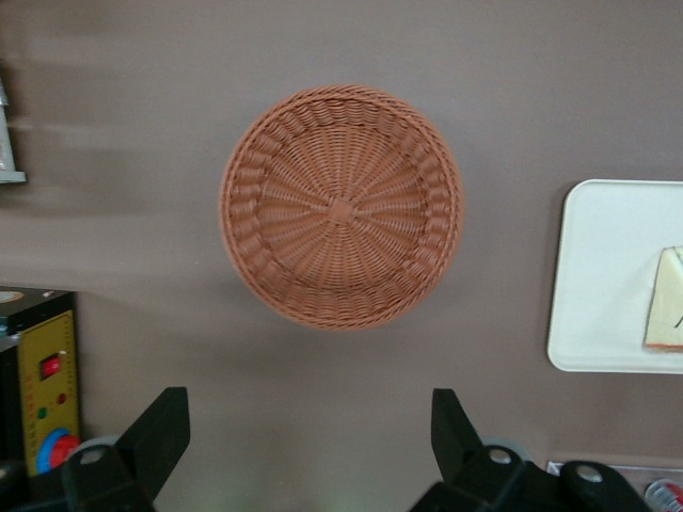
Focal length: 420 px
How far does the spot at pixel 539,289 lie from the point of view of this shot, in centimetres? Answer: Approximately 56.8 centimetres.
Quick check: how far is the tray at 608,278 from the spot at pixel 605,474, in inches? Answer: 22.0 inches or so.
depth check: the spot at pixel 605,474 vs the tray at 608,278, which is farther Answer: The tray at 608,278 sits farther back.
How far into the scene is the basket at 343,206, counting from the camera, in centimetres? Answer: Roughly 53.5 centimetres from the viewpoint.
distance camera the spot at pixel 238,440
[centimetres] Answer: About 61.3 centimetres from the camera.
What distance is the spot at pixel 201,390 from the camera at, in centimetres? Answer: The camera is 60.0 centimetres from the spot at pixel 201,390.
